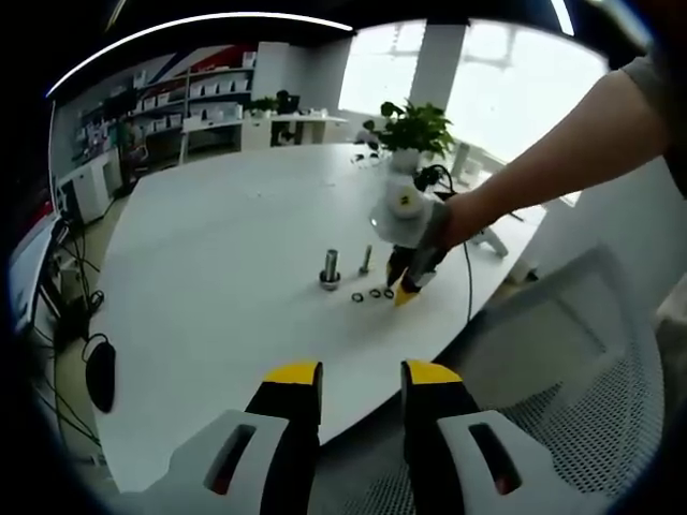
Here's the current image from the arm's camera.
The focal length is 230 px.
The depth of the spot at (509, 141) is 5.9 feet.
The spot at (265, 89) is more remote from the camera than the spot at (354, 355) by 12.2 feet.
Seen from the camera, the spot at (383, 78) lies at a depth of 9.4 feet.
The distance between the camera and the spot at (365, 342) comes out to 1.0 feet.
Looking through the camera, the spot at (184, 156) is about 11.4 feet away.
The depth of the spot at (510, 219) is 2.8 feet.
